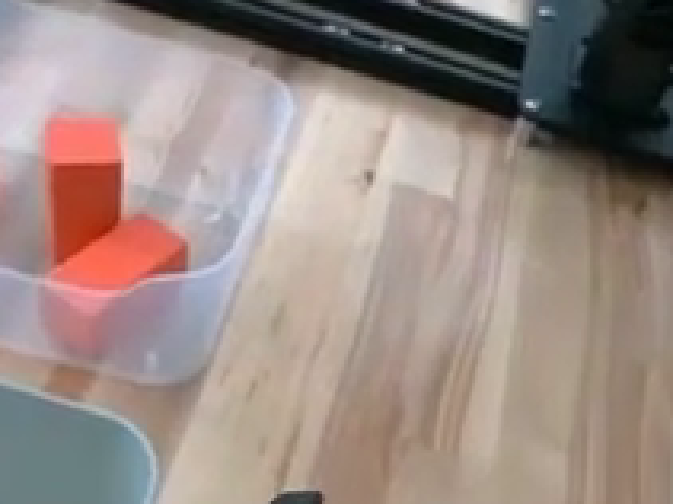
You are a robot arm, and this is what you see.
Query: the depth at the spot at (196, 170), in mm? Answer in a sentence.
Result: The picture puts the spot at (196, 170) at a depth of 553 mm.
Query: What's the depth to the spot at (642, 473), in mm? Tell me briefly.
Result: The scene depth at the spot at (642, 473) is 464 mm.
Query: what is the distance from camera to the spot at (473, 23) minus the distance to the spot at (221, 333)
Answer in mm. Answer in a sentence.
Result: How much farther the spot at (473, 23) is than the spot at (221, 333) from the camera: 195 mm.
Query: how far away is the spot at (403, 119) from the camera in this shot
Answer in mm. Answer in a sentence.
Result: The spot at (403, 119) lies at roughly 621 mm from the camera.
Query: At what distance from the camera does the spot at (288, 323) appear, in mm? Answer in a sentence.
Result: Relative to the camera, the spot at (288, 323) sits at a depth of 498 mm.
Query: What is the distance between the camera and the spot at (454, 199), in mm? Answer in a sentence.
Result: The spot at (454, 199) has a depth from the camera of 578 mm.
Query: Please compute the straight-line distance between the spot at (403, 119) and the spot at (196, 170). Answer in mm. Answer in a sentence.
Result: The vector from the spot at (403, 119) to the spot at (196, 170) has a length of 135 mm.
